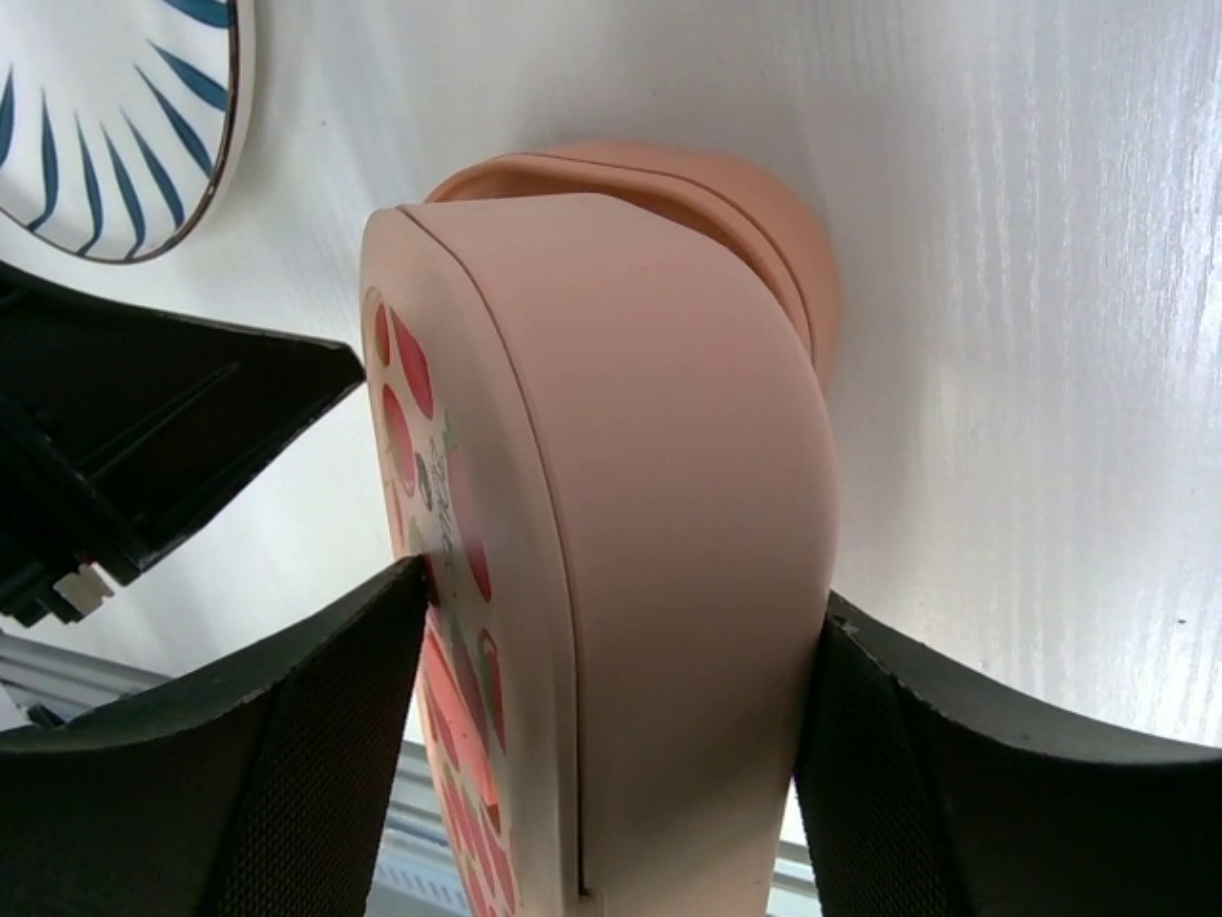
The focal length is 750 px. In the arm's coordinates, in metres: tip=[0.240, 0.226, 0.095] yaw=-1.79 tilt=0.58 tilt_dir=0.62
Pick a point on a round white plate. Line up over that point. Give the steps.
Round white plate: at (125, 94)
Going straight down, the gripper lands at: (592, 566)
Offset right in the image ≈ -0.216 m
Offset up in the image ≈ 0.078 m
Image right, in the arm's axes = (cos(yaw), sin(yaw)) = (cos(-1.79), sin(-1.79)) = (-0.217, -0.976)
Image up, in the arm's axes = (-sin(yaw), cos(yaw)) = (0.976, -0.217)
Move = offset right * image right + offset up * image up = -0.216 * (-0.217, -0.976) + 0.078 * (0.976, -0.217) = (0.123, 0.194) m
New position = tip + move = (0.240, 0.226) + (0.123, 0.194) = (0.363, 0.420) m
Length of the move = sqrt(0.123^2 + 0.194^2) = 0.230 m
Lined up before moving (within 0.02 m)? 0.230 >= 0.02, so no
